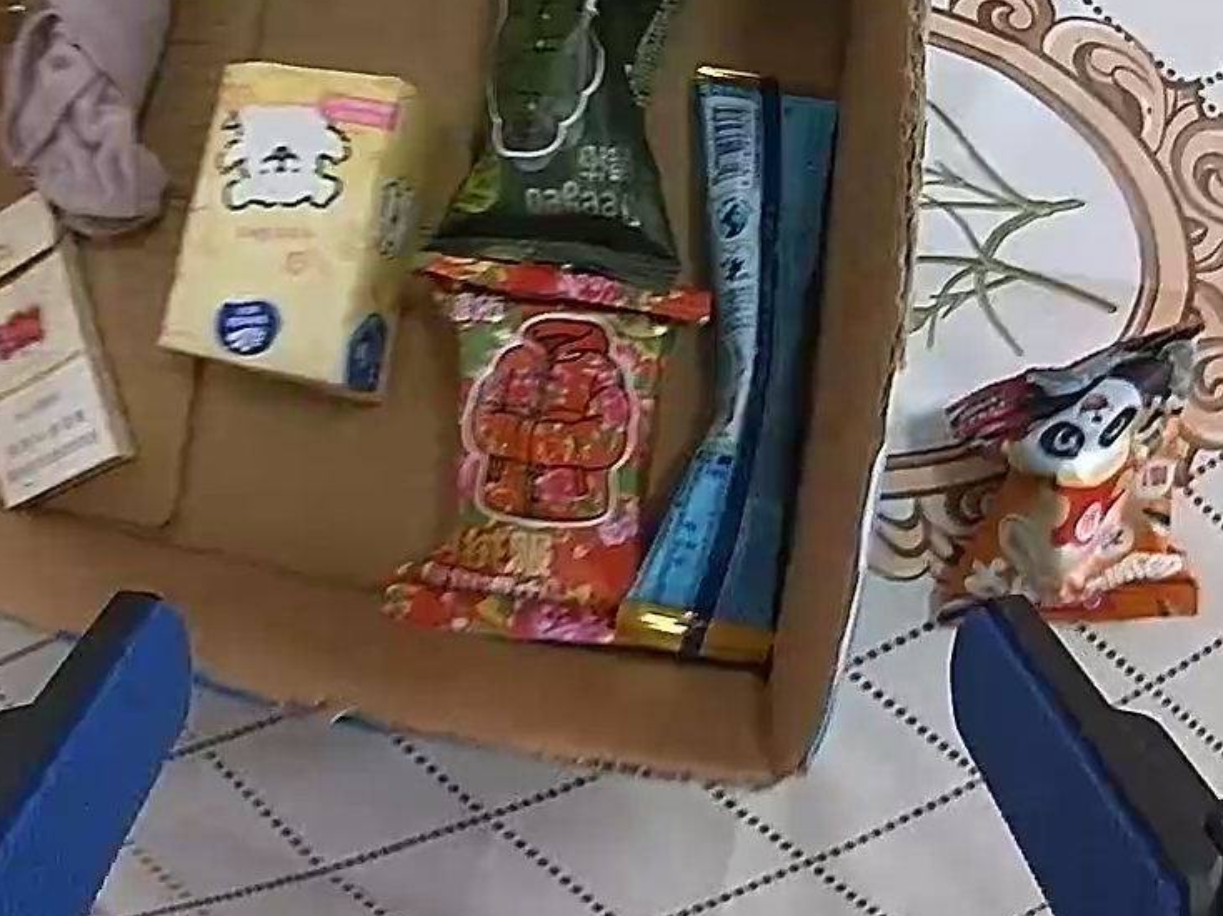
[request] Point to a cream carton.
[reply] (37, 357)
[request] Point to a red snack bag.
[reply] (552, 465)
[request] At which pixel can you see a yellow tissue pack, and how far away, in centimeters?
[reply] (290, 230), 29.1cm
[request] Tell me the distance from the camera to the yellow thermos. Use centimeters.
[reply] This photo doesn't show any yellow thermos.
